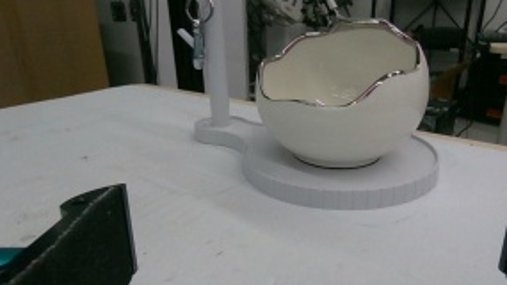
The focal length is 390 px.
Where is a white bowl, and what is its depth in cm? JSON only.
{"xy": [342, 86], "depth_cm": 35.1}
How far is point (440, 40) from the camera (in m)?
2.698
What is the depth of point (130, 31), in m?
2.225
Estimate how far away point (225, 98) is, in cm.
41.1
